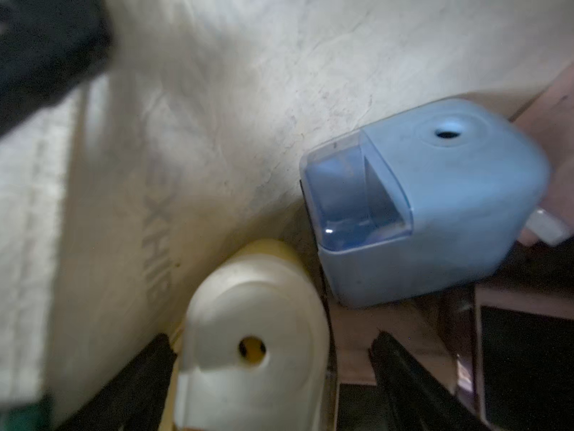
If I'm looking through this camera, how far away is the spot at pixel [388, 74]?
95 millimetres
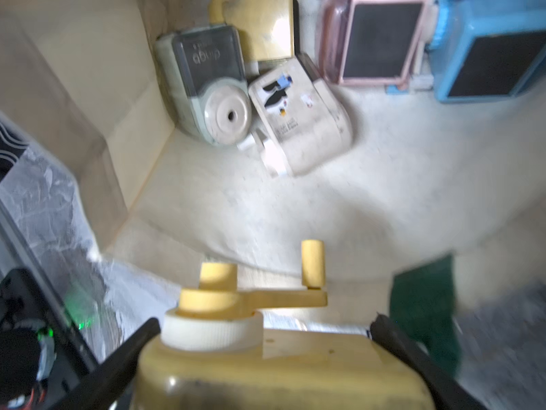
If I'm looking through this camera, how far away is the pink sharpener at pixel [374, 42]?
170 millimetres
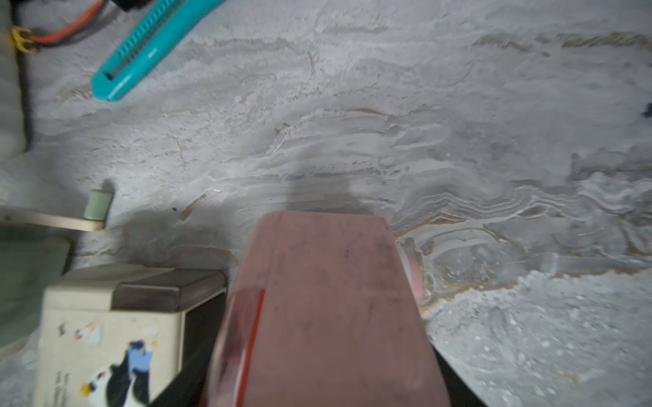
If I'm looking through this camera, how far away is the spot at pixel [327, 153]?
157 millimetres
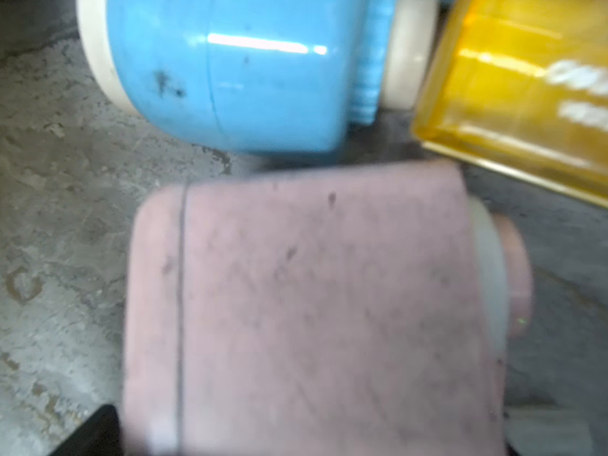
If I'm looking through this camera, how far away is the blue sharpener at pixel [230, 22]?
71 millimetres
